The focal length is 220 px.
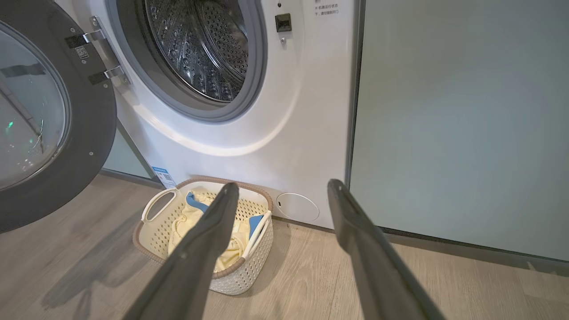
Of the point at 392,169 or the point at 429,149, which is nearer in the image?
the point at 429,149

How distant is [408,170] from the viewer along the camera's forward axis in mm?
366

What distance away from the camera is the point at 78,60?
0.399 meters

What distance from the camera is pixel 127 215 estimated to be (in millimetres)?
749

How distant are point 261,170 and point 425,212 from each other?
1.132 ft

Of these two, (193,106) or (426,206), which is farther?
(193,106)

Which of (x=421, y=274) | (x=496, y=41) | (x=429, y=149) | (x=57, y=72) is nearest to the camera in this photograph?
(x=496, y=41)

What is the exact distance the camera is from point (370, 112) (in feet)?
1.066

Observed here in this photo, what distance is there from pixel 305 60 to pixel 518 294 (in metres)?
0.630

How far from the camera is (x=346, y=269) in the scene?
496 mm

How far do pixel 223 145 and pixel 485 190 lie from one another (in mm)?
508

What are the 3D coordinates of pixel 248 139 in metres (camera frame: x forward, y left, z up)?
(0.472, 0.075, 0.042)

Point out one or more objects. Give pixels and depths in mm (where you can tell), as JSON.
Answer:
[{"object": "steel drum", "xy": [195, 44]}, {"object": "basket", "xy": [151, 240], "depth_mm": 506}, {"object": "pale green cabinet", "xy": [457, 124], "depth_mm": 293}]

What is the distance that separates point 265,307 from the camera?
45.5cm

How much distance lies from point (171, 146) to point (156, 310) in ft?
1.916

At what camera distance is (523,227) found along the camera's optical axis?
1.168 feet

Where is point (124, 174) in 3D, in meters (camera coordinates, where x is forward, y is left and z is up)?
(0.940, 0.698, -0.066)

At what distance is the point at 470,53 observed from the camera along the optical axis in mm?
239
